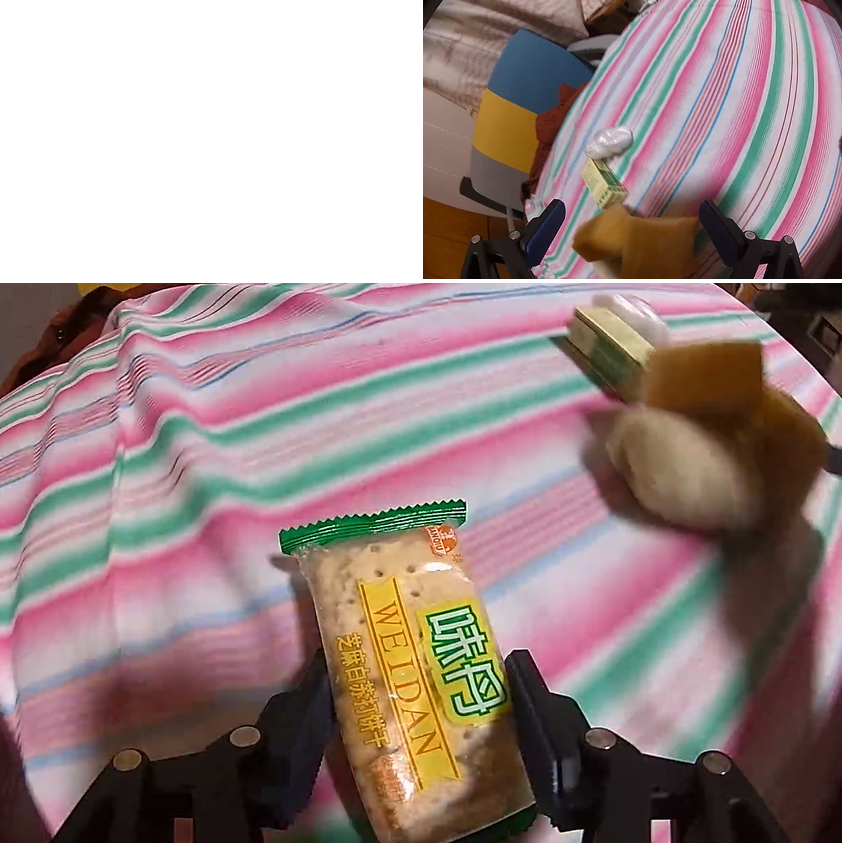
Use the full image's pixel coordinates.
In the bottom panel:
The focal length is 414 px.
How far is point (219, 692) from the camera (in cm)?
11.9
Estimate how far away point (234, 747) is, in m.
0.068
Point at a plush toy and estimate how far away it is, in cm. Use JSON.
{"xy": [713, 442], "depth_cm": 15.1}
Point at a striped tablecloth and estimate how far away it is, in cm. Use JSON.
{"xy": [175, 427], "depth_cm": 16.4}
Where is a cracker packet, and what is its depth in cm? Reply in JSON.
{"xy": [415, 670], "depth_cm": 9.9}
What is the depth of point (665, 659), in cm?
13.7
